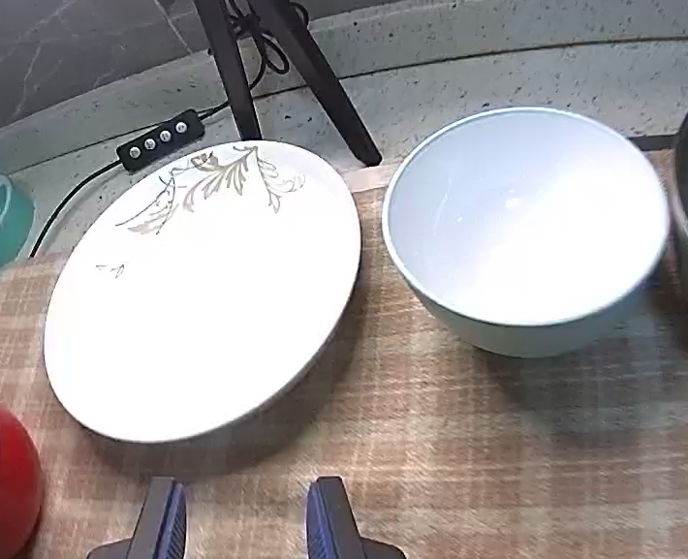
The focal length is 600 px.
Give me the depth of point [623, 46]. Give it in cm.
The z-distance from the camera to point [623, 46] is 36.7 cm.
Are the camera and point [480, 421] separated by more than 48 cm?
no
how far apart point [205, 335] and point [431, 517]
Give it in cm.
Going straight from point [205, 335] to point [431, 517] covers 14.8 cm.
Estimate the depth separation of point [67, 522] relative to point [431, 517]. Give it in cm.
From the viewpoint, point [67, 522] is farther than point [431, 517] by approximately 4.5 cm.
